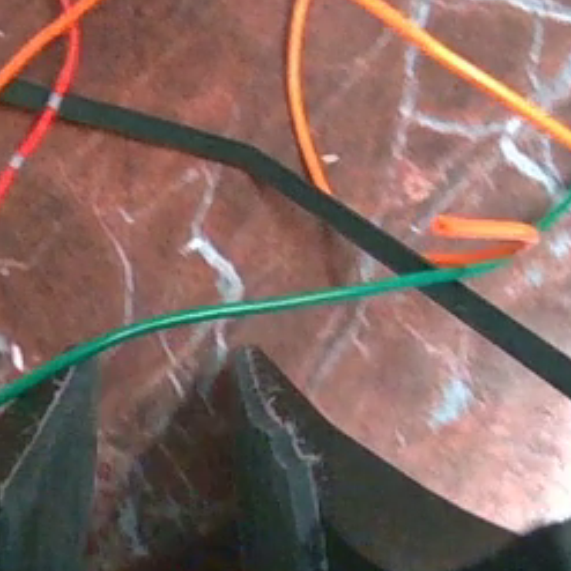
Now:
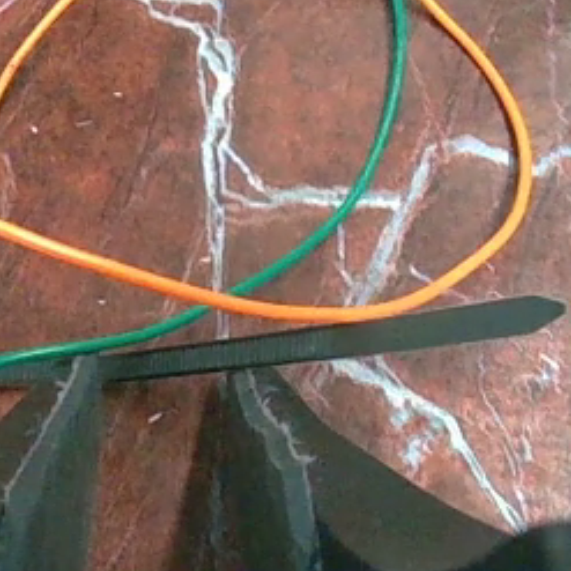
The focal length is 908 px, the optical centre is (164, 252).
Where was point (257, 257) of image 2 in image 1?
[455, 41]
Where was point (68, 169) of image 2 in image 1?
out of view
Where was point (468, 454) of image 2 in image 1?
out of view
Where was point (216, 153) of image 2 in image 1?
out of view
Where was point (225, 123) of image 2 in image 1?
out of view
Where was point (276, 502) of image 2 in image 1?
on the gripper
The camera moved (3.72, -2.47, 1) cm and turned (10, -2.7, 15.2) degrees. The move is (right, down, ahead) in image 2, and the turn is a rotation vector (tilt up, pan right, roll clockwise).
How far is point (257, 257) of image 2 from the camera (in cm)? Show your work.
Same point in image 1: (455, 41)
Lens distortion: small
Without the rotation = (455, 41) rotated by (-10, 2.7, -15.2) degrees = (448, 127)
Parallax in x = 448 - 257 = 191 px
Pixels from centre = 448 - 164 = 284 px
Depth = (focal length * move right - pixels from centre * move ahead) / parallax = (908 * 3.72 - 284 * 1) / 191 = (3377.76 - 284) / 191 = 3093.76 / 191 = 16.2 cm
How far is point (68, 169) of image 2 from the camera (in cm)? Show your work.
Same point in image 1: out of view, so can't triangulate
Estimated depth ≈ 17.9 cm
